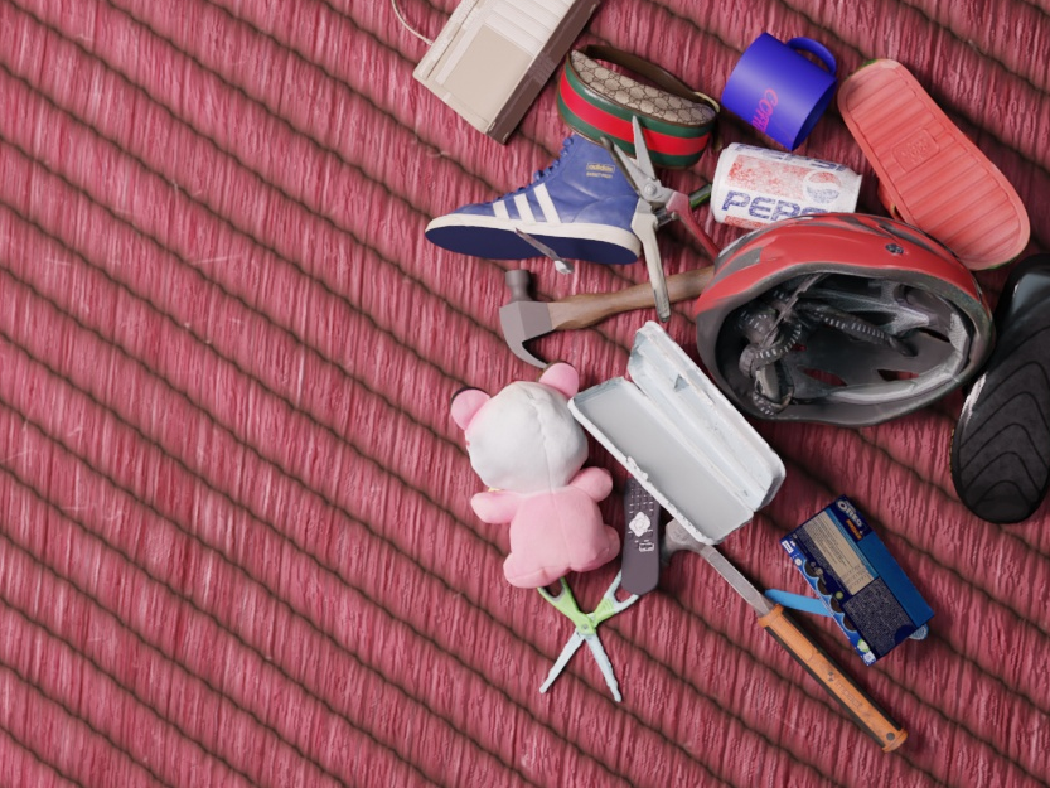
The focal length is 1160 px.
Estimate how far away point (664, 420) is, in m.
1.056
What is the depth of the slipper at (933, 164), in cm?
111.6
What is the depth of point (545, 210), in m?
1.108
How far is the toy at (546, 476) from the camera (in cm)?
114.4
